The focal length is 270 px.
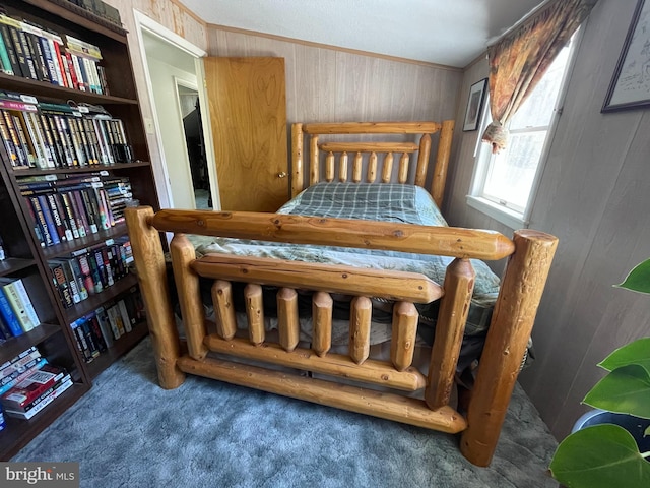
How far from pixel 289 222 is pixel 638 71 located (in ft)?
4.30

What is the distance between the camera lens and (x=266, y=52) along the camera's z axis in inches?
103

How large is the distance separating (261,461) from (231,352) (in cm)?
43

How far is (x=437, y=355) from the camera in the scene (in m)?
0.97

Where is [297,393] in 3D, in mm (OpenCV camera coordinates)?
(-124, 664, 1187)

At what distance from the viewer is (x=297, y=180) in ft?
9.11

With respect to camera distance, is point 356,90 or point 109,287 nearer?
point 109,287

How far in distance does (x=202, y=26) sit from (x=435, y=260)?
304cm

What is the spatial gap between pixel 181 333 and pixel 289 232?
97 cm

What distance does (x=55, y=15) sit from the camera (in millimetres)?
1258

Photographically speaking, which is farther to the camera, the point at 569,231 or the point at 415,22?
the point at 415,22

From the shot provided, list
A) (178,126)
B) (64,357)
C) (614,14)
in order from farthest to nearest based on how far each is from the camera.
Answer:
1. (178,126)
2. (64,357)
3. (614,14)

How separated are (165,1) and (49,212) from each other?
192 centimetres

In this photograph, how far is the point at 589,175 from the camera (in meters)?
1.11

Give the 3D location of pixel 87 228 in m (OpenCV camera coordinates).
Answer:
(-1.29, -0.09, 1.46)

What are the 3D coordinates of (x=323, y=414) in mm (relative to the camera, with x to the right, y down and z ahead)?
(-7, 796, 1254)

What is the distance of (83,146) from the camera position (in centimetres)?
140

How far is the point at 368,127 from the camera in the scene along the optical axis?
8.17 ft

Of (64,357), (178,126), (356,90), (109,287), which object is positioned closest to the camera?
(64,357)

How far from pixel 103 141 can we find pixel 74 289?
0.82m

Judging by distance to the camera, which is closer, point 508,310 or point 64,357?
point 508,310

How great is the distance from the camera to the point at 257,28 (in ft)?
8.16

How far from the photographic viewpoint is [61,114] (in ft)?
4.29
